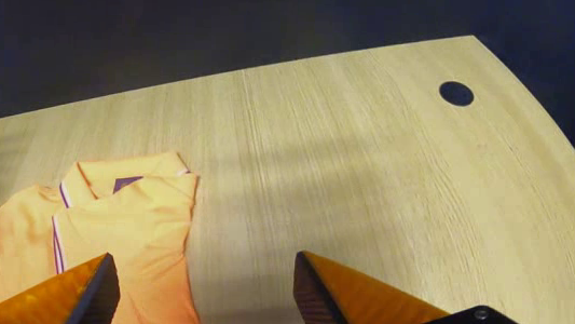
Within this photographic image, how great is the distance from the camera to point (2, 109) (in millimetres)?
480

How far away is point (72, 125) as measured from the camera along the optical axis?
1.569ft

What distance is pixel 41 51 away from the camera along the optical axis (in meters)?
0.390

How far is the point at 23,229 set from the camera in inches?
13.66

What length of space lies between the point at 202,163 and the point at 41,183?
249 millimetres

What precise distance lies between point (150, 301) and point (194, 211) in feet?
0.417

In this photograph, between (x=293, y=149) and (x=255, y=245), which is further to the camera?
(x=293, y=149)

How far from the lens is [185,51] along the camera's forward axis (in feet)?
1.505

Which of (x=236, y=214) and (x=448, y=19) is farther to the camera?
(x=448, y=19)

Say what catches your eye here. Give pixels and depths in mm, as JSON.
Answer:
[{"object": "bare table", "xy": [422, 207], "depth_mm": 359}]

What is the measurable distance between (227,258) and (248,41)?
13.21 inches

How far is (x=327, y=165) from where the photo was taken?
0.405 m

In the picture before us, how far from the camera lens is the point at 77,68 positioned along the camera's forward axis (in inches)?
17.26

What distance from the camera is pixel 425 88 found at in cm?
47.4

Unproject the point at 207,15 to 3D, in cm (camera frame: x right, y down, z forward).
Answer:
(-9.8, -21.9, 40.9)

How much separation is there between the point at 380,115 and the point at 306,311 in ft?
1.188

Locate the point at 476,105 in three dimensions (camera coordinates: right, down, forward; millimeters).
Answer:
(281, -79, 444)
